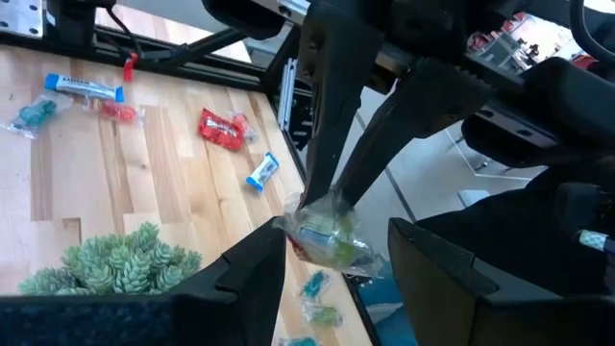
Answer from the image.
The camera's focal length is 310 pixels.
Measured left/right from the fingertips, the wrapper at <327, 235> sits 0.4 cm left.
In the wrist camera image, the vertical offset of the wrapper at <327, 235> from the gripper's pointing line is 0.1 cm down.
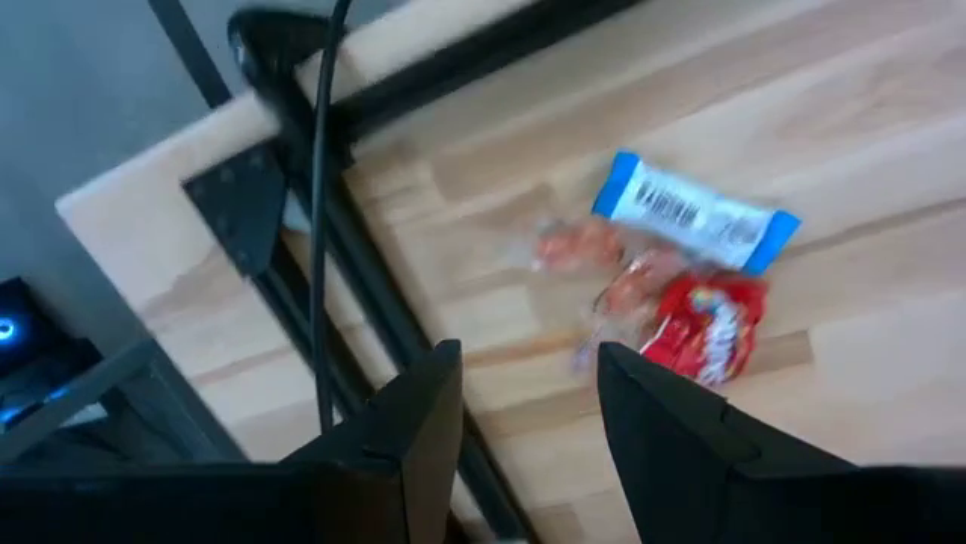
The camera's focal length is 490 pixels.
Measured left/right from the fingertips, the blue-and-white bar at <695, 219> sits 8.7 cm right.
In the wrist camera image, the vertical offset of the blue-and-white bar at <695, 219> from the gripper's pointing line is 0.2 cm up.
